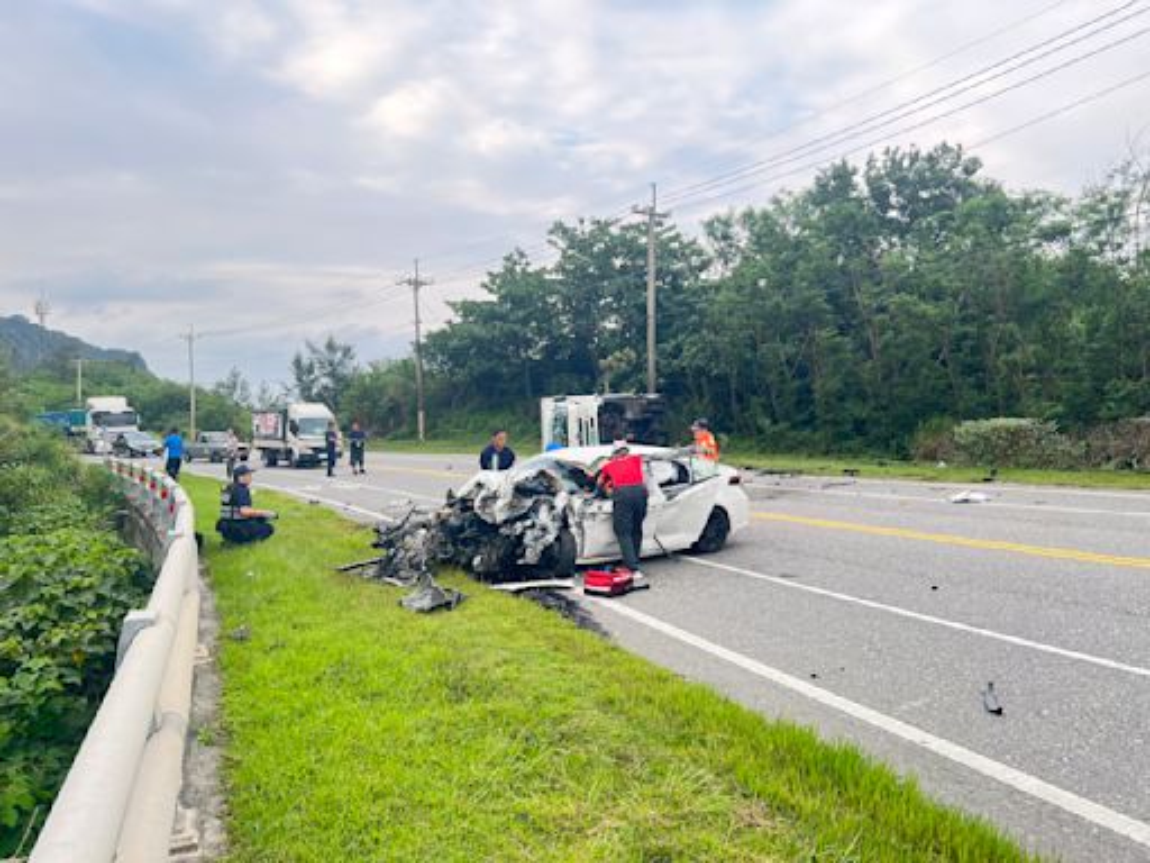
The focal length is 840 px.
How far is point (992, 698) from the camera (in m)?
5.072
